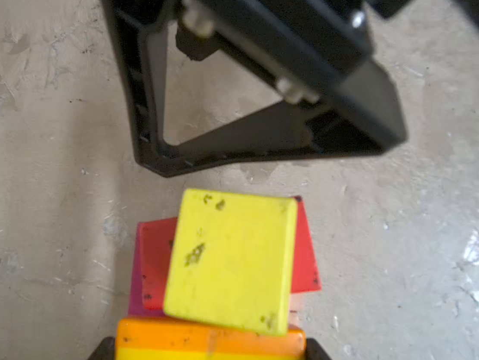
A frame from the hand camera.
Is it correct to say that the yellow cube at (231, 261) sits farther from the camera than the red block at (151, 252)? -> No
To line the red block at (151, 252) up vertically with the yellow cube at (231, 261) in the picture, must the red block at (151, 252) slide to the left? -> No
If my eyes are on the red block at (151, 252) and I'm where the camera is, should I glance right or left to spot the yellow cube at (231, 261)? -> Right
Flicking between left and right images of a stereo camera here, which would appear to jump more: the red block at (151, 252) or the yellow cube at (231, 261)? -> The yellow cube
